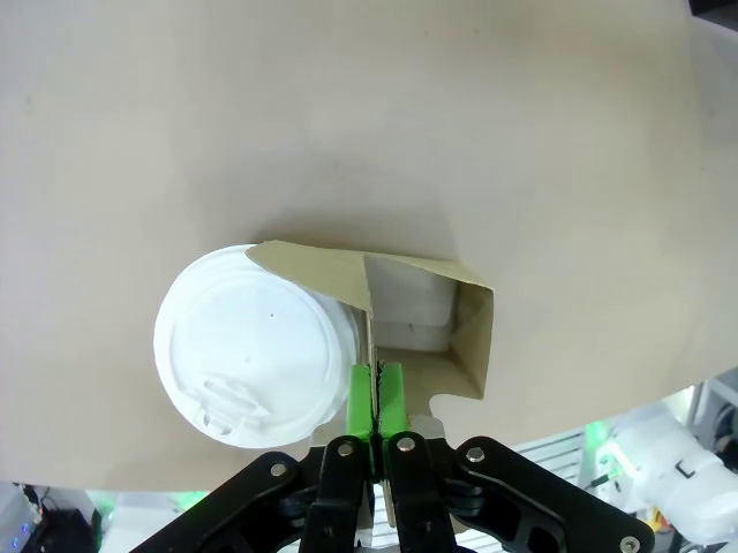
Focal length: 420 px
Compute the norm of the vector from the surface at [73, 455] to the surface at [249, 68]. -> 46.4 centimetres.
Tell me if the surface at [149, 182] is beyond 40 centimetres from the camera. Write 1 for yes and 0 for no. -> 0
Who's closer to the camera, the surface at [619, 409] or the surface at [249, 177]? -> The surface at [249, 177].
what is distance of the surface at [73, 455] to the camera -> 37.8 centimetres.
